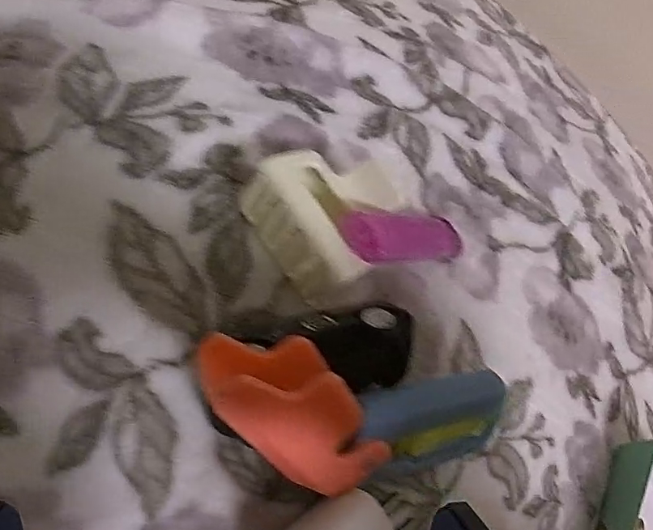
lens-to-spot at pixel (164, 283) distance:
17 centimeters
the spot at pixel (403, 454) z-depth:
16 centimeters
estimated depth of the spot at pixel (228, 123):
21 centimeters
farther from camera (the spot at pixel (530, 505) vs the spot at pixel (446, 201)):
The spot at pixel (446, 201)
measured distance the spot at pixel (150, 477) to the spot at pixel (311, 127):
17 centimeters
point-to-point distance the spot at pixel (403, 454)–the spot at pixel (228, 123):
15 centimeters
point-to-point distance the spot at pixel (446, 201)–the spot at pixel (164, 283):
15 centimeters
